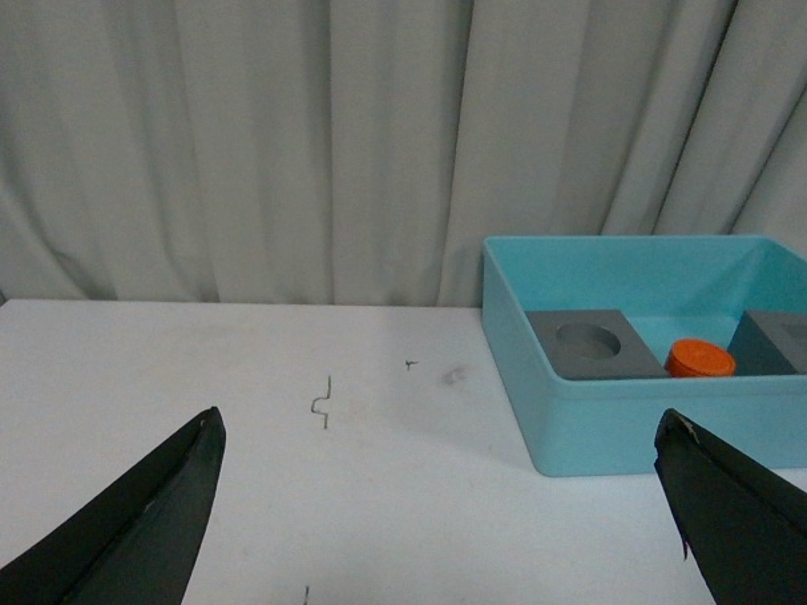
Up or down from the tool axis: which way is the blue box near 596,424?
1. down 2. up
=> 1
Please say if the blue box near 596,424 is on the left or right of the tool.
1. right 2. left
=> 1
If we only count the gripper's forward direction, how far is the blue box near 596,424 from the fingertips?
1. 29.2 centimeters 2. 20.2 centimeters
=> 2
